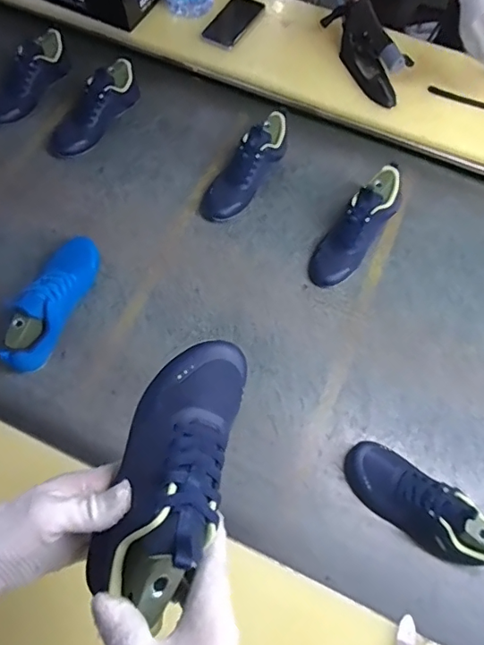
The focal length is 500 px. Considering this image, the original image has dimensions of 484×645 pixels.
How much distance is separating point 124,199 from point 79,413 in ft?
1.345

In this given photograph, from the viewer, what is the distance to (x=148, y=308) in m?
0.820

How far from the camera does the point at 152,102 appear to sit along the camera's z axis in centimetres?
100.7

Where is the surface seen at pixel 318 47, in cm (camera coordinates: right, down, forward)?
(16.1, -58.2, 104.6)

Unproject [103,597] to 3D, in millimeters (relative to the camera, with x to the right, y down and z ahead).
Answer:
(-91, 180, 327)

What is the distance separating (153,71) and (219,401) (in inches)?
34.54

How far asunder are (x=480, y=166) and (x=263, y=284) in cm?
49.8

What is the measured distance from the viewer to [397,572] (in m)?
0.686

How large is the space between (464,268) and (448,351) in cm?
17.6

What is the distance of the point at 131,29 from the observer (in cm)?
104.2

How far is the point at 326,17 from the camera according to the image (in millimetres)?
1038

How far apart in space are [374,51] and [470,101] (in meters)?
0.219

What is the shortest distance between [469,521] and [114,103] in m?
0.923

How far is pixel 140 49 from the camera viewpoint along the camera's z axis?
1060mm

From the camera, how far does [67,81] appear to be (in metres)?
1.022

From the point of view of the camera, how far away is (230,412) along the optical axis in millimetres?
421

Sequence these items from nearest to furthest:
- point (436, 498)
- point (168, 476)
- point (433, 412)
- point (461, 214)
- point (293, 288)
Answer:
point (168, 476), point (436, 498), point (433, 412), point (293, 288), point (461, 214)

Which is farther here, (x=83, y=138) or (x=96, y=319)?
(x=83, y=138)

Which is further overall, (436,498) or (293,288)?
(293,288)

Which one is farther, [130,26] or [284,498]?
[130,26]

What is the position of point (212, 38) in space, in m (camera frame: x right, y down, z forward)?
(-0.064, -0.611, 1.060)

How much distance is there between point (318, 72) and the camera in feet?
3.370

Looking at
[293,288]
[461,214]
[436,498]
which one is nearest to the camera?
[436,498]
